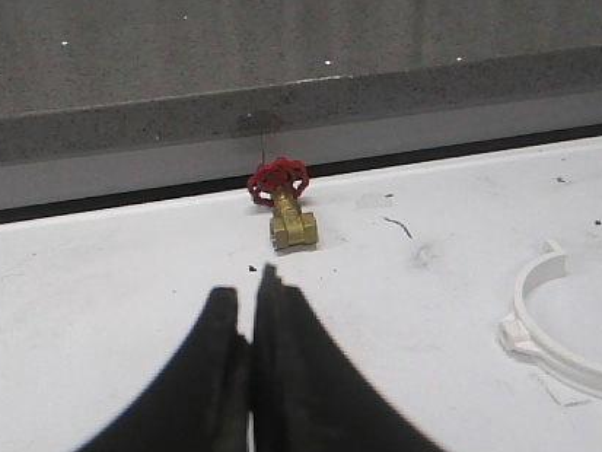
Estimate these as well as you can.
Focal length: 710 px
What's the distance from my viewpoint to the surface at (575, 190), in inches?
24.2 inches
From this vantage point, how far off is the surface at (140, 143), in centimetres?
58.3 centimetres
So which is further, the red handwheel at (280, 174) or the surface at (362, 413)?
the red handwheel at (280, 174)
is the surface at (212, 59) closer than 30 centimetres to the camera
no
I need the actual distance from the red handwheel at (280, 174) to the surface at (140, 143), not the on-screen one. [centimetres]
12.0 centimetres
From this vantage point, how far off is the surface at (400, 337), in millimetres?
476 millimetres
